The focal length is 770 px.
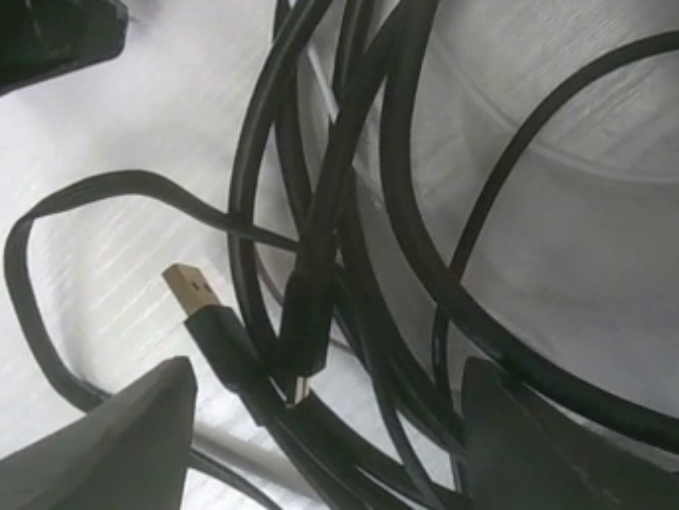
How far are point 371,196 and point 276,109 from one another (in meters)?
0.03

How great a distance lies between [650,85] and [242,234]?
8.3 cm

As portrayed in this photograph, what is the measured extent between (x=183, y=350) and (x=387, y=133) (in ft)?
0.27

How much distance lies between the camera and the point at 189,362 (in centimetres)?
17.7

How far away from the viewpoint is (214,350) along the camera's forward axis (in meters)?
0.16

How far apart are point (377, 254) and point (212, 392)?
61mm

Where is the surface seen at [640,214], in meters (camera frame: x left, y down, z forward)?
(-0.056, -0.008, 0.145)

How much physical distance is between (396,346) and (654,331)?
0.162 feet

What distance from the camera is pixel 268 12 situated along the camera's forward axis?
0.542 ft

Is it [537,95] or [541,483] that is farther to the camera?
[537,95]

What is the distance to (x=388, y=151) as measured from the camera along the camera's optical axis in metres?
0.15

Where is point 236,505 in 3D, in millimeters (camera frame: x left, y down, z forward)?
(27, 66, 202)

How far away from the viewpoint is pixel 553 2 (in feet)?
0.47

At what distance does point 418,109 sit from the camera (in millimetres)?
157

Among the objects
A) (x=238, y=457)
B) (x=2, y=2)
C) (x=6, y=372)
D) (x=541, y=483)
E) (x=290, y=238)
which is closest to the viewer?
(x=541, y=483)

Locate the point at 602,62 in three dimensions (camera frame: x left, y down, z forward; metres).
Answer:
(-0.047, -0.035, 0.141)

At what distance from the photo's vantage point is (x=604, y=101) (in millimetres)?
143

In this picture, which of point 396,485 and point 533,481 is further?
point 396,485

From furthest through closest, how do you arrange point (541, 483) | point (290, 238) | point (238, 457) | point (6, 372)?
1. point (6, 372)
2. point (238, 457)
3. point (290, 238)
4. point (541, 483)

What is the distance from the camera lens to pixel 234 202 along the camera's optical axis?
164 mm

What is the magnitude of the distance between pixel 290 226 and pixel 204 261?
0.086ft

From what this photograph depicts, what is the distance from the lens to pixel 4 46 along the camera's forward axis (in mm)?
145

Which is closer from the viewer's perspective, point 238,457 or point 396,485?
point 396,485
